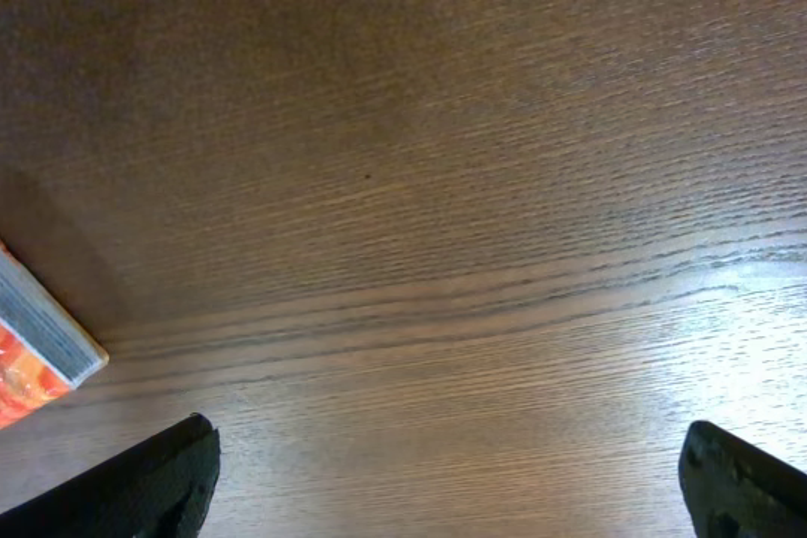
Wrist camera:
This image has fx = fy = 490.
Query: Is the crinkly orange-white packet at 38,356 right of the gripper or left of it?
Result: left
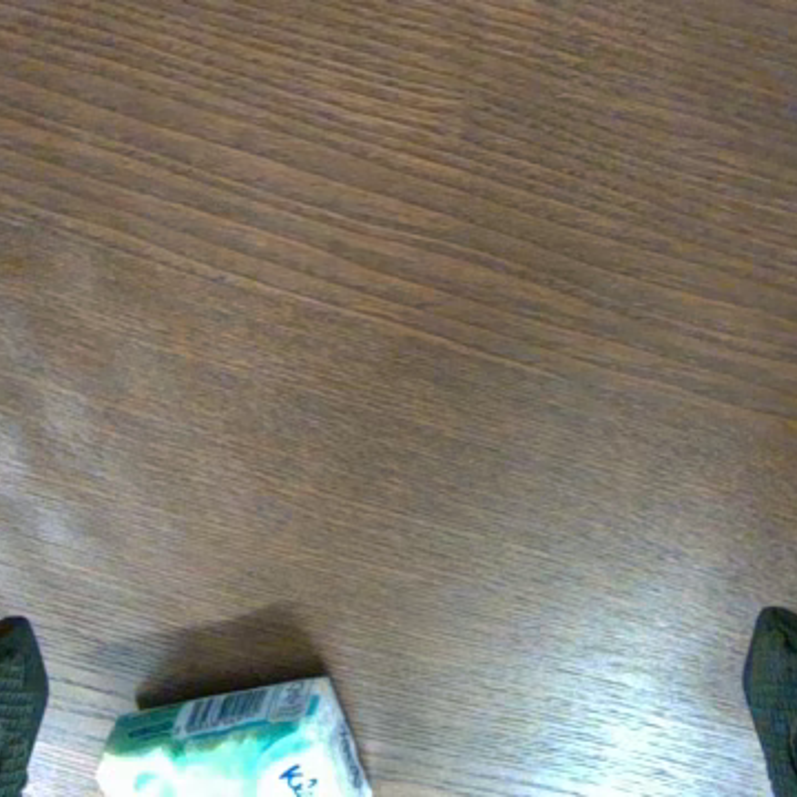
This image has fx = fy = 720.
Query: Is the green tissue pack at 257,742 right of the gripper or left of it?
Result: left
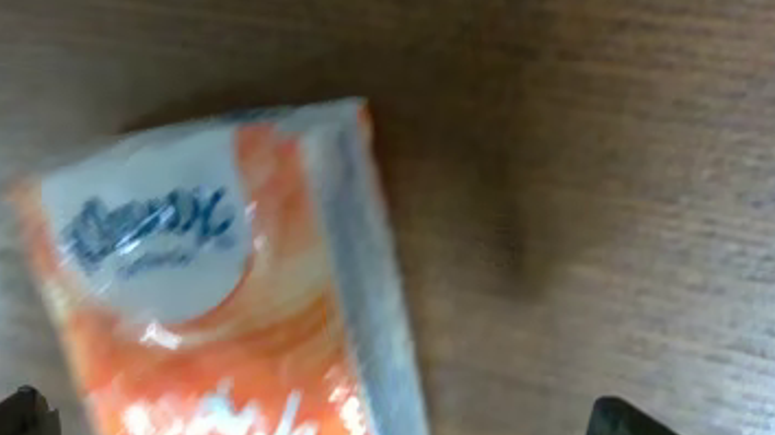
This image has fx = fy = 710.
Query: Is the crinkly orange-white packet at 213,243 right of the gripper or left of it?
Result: left
